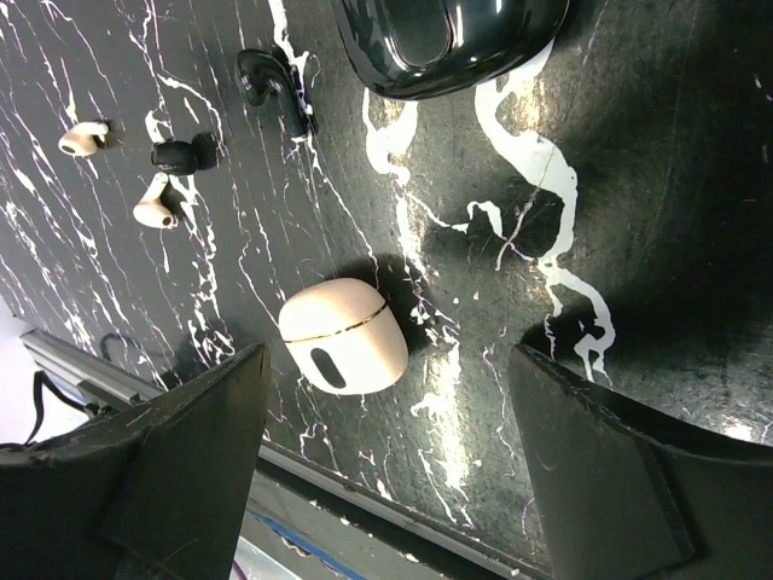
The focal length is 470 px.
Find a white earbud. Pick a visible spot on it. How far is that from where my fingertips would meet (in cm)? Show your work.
Where the fingertips would meet: at (385, 356), depth ≈ 14.9 cm
White earbud: at (79, 144), depth ≈ 24.2 cm
Ahead = object depth - fingertip depth = 24.2 - 14.9 = 9.3 cm
Right of the fingertips ≈ -16.0 cm
Down from the fingertips ≈ -9.7 cm
Distance = √(ahead² + right² + down²) = √(9.3² + (-16.0)² + (-9.7)²) = 20.9 cm
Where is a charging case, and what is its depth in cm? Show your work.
Pixel: (339, 329)
Edge pixels: (317, 286), (370, 392)
Span in the image = √((370 - 317)² + (392 - 286)²) = 119 px
True span ≈ 4.3 cm
Distance from the camera = focal length × true span / span in the image = 470 × 4.3 / 119 = 17.0 cm
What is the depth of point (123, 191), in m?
0.263
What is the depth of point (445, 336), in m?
0.167
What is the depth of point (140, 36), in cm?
19.0
